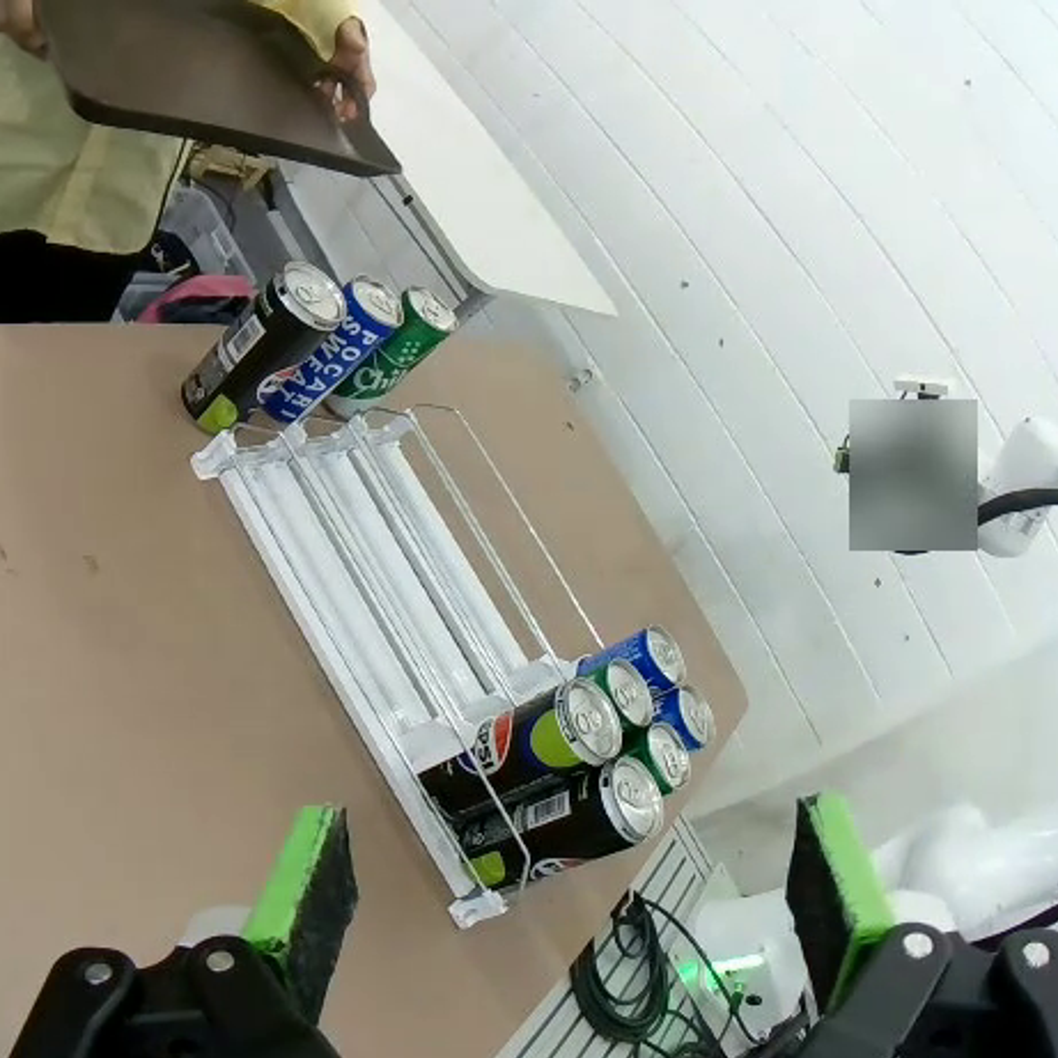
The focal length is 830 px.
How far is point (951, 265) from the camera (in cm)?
154.5
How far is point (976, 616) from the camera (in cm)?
164.1
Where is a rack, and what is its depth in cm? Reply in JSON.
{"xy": [407, 629], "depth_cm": 63.7}
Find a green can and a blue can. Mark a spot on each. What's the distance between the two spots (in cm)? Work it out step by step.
Green can: pixel (432, 320), depth: about 64.9 cm
Blue can: pixel (290, 395), depth: about 60.7 cm
Gap in the image plane: about 12.6 cm
Depth gap = 64.9 - 60.7 = 4.2 cm
Distance = sqrt(gap in the image plane^2 + depth gap^2) = sqrt(12.6^2 + 4.2^2) = 13.3 cm
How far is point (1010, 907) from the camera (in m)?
0.675
